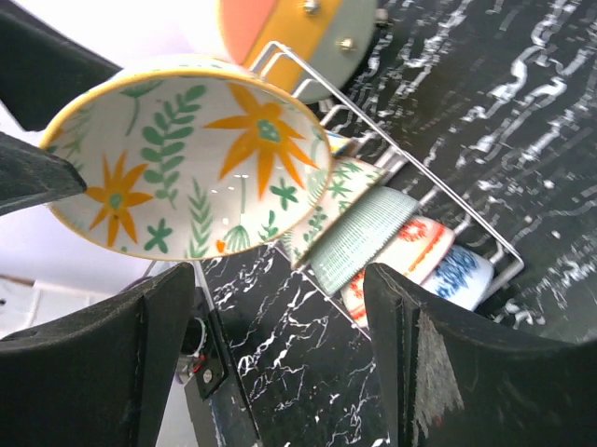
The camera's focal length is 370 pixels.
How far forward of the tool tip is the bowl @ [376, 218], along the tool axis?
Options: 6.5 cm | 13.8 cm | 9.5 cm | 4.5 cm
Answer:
9.5 cm
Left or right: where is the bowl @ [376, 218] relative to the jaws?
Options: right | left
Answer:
right
